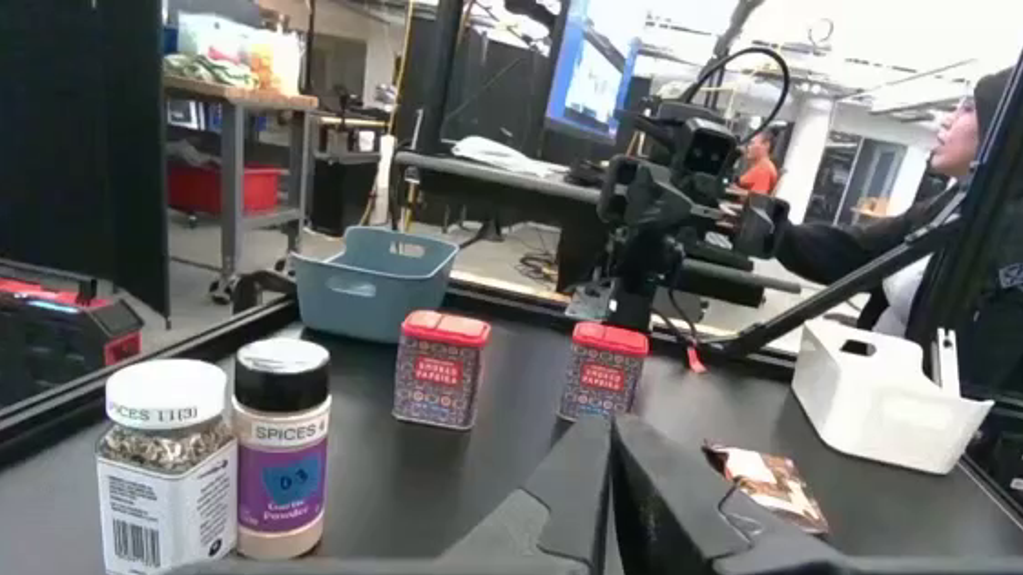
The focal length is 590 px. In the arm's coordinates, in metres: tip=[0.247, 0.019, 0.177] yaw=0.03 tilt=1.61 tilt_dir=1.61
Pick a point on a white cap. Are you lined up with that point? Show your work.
White cap: at (163, 393)
Where the gripper would land if it went straight down: below the image
Offset right in the image ≈ -0.164 m
Offset up in the image ≈ 0.128 m
Image right, in the arm's axes = (cos(yaw), sin(yaw)) = (cos(0.03), sin(0.03)) = (1.000, 0.030)
Image up, in the arm's axes = (-sin(yaw), cos(yaw)) = (-0.030, 1.000)
Move = offset right × image right + offset up × image up = -0.164 × (1.000, 0.030) + 0.128 × (-0.030, 1.000) = (-0.168, 0.123) m
Target = tip + move = (0.247, 0.019) + (-0.168, 0.123) = (0.079, 0.142) m
Distance to move = √((-0.168)² + 0.123²) = 0.208 m
Lined up (within 0.02 m)? 0.208 ≥ 0.02, so no
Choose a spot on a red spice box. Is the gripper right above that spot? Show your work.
Red spice box: at (444, 338)
Where the gripper would land if it went straight down: below the image
Offset right in the image ≈ -0.078 m
Offset up in the image ≈ 0.328 m
Image right, in the arm's axes = (cos(yaw), sin(yaw)) = (cos(0.03), sin(0.03)) = (1.000, 0.030)
Image up, in the arm's axes = (-sin(yaw), cos(yaw)) = (-0.030, 1.000)
Move = offset right × image right + offset up × image up = -0.078 × (1.000, 0.030) + 0.328 × (-0.030, 1.000) = (-0.088, 0.326) m
Target = tip + move = (0.247, 0.019) + (-0.088, 0.326) = (0.159, 0.345) m
Distance to move = √((-0.088)² + 0.326²) = 0.338 m
Lined up (within 0.02 m)? 0.338 ≥ 0.02, so no
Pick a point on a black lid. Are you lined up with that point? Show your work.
Black lid: at (281, 364)
Where the gripper would land if it went straight down: below the image
Offset right in the image ≈ -0.130 m
Offset up in the image ≈ 0.162 m
Image right, in the arm's axes = (cos(yaw), sin(yaw)) = (cos(0.03), sin(0.03)) = (1.000, 0.030)
Image up, in the arm's axes = (-sin(yaw), cos(yaw)) = (-0.030, 1.000)
Move = offset right × image right + offset up × image up = -0.130 × (1.000, 0.030) + 0.162 × (-0.030, 1.000) = (-0.135, 0.158) m
Target = tip + move = (0.247, 0.019) + (-0.135, 0.158) = (0.112, 0.177) m
Distance to move = √((-0.135)² + 0.158²) = 0.208 m
Lined up (within 0.02 m)? 0.208 ≥ 0.02, so no
